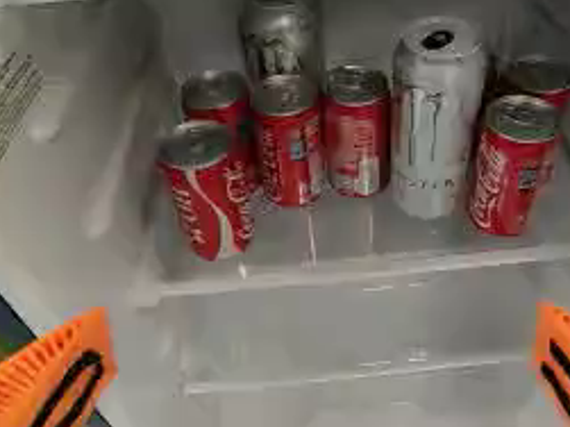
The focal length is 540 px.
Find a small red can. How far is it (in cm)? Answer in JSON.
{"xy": [518, 132], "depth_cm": 37.5}
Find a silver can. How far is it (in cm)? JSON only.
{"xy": [439, 82], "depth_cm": 36.0}
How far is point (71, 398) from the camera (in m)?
0.156
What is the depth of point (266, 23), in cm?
42.1
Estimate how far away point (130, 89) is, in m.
0.450
